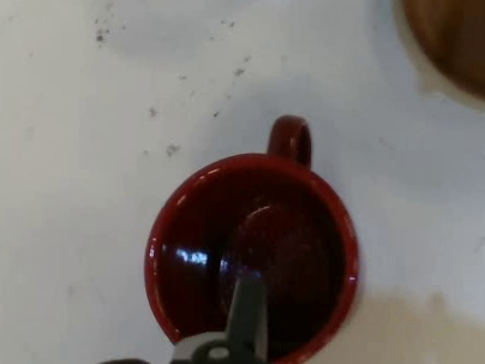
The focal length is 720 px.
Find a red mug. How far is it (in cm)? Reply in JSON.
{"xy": [255, 214], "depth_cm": 42.0}
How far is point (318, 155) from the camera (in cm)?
42.3
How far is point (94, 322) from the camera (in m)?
0.429
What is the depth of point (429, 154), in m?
0.410
